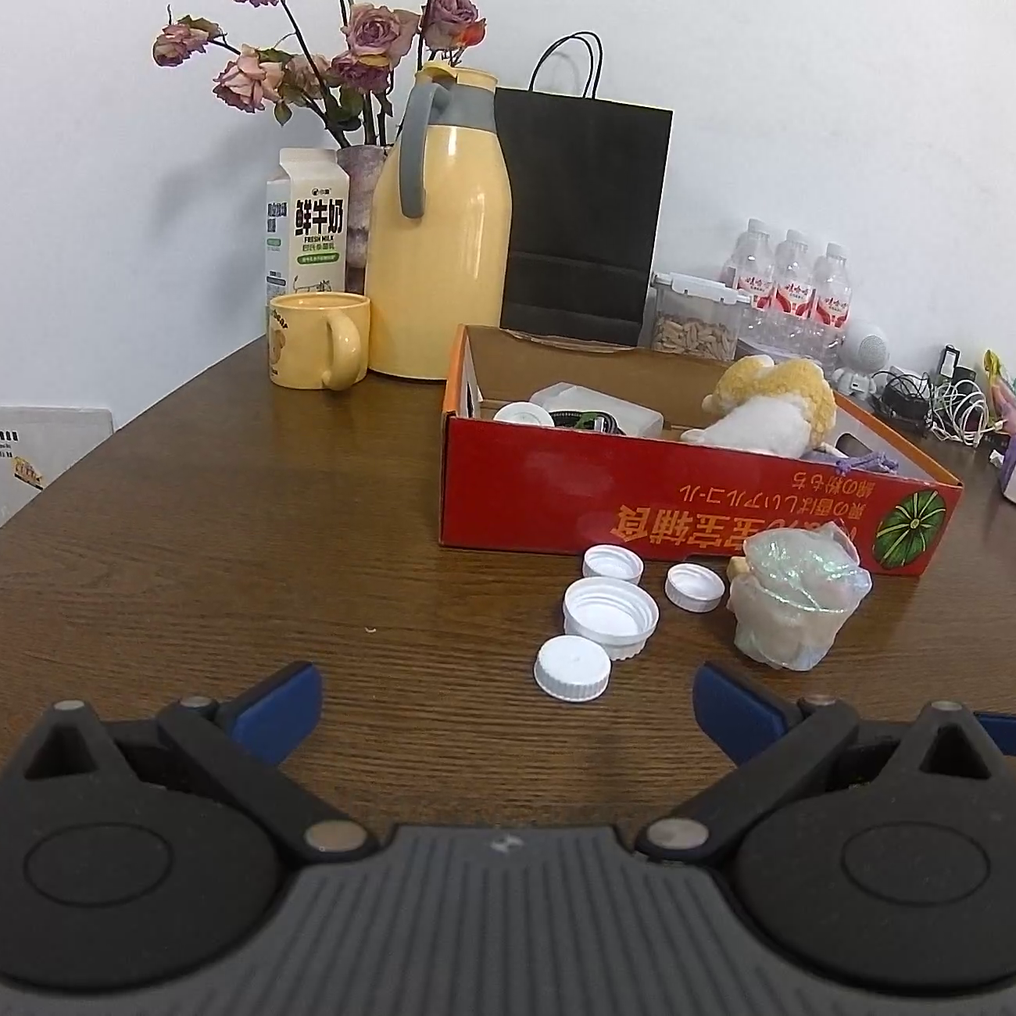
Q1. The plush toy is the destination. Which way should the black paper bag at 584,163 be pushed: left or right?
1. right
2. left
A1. 1

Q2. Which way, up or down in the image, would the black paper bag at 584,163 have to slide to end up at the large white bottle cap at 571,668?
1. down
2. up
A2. 1

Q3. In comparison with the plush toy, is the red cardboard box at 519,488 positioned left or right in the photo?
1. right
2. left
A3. 2

